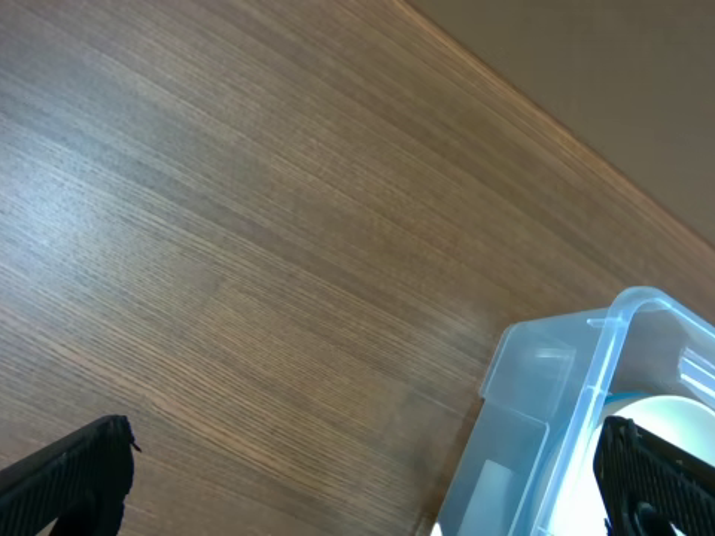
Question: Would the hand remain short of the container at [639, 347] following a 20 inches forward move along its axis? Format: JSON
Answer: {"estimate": false}

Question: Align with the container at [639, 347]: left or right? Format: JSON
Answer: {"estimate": "right"}

